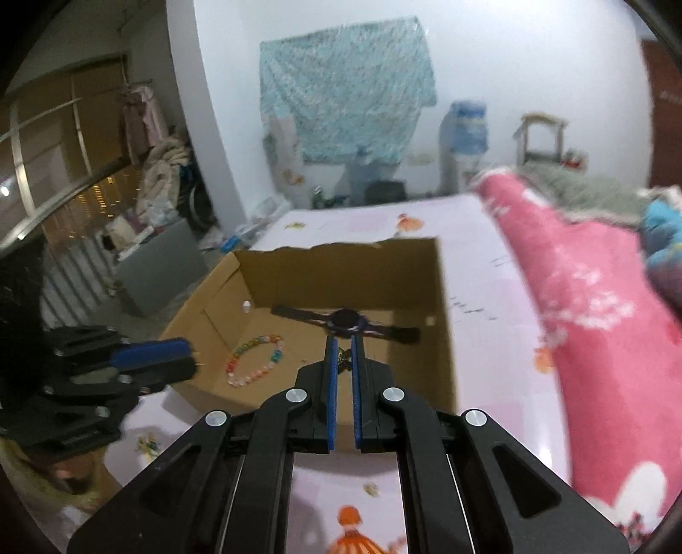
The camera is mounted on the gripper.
- Estimate the camera's range to pixel (341, 145). (Unit: cm) Roughly is fine. Reply in plain English.
- Approximately 177 cm.
- Looking at this photo, what's the depth of pixel (335, 172), in cm? Roughly is fine. Reply in plain English.
- It's roughly 190 cm from the lens.
- So how far away from us is pixel (571, 260) in this picture, in cm? Roughly is fine. Reply in plain English.
- 30 cm, roughly.
- How far off is pixel (534, 91) from whoever took this picture, in cm? Roughly is fine. Reply in plain English.
- Approximately 112 cm.
- please estimate depth for pixel (251, 260)
(Unit: cm) Roughly is fine. Reply in plain English.
- 35 cm from the camera.
- Camera-to-pixel (433, 232) range, in cm? Roughly is fine. Reply in plain English.
- Estimated at 49 cm.
- What is the direct line distance between pixel (335, 172) and pixel (408, 255), in cm? Roughly is fine. Reply in plain English.
- About 179 cm, straight-line.
